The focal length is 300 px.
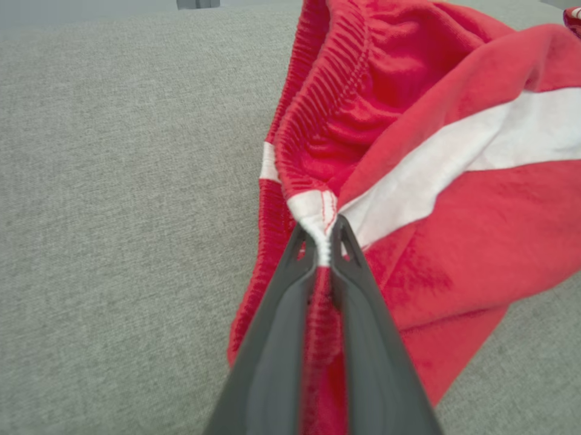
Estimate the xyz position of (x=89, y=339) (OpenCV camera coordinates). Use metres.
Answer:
(-0.074, 0.045, 0.113)

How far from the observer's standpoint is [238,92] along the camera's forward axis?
191 millimetres

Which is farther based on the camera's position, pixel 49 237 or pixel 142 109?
pixel 142 109

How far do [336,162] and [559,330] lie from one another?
13.3 centimetres

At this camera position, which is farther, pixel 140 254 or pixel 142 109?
pixel 142 109

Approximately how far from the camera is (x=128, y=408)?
10.3 centimetres

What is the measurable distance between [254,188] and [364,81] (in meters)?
0.07

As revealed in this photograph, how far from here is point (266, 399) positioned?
0.174 feet

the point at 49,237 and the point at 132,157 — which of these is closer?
the point at 49,237

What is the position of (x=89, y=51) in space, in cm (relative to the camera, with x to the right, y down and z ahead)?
(-14.4, -12.0, 21.2)

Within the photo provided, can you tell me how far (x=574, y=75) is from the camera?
139mm

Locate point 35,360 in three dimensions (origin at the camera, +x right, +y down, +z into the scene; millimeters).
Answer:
(-91, 51, 108)

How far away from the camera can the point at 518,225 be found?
0.12 meters

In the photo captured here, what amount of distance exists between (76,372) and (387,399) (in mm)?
110

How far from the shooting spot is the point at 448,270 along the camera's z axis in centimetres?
10.9

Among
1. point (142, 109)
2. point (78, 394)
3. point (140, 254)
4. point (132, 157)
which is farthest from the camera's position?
point (142, 109)

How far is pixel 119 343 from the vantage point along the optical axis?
113mm

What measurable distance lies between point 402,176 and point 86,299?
13.3 cm

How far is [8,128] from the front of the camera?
163 mm

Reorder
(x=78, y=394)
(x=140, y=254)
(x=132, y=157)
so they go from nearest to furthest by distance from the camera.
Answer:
(x=78, y=394)
(x=140, y=254)
(x=132, y=157)

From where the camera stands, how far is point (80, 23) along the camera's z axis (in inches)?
9.62

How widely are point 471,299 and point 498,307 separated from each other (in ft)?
0.08
